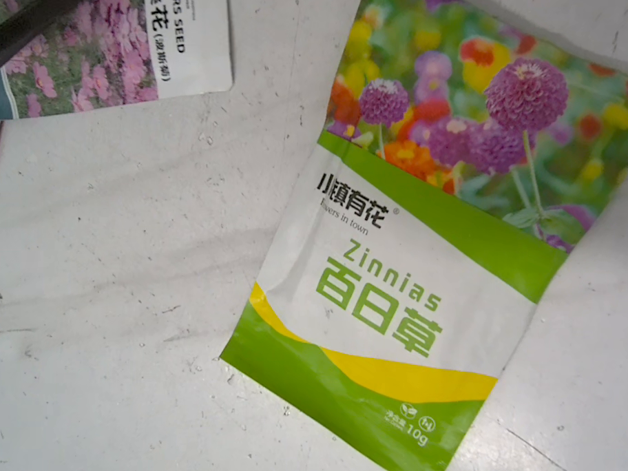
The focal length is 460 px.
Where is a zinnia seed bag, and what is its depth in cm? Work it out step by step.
Position in the image: (481, 138)
Edges: (335, 433), (520, 31)
Size in the image = √((520 − 335)² + (433 − 31)²) = 443 px
Actual size ≈ 17.6 cm
Depth = focal length × actual size ÷ size in the image = 460 × 17.6 ÷ 443 = 18.3 cm
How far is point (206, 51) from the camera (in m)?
0.223
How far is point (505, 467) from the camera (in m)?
0.201
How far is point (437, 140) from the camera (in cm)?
18.4
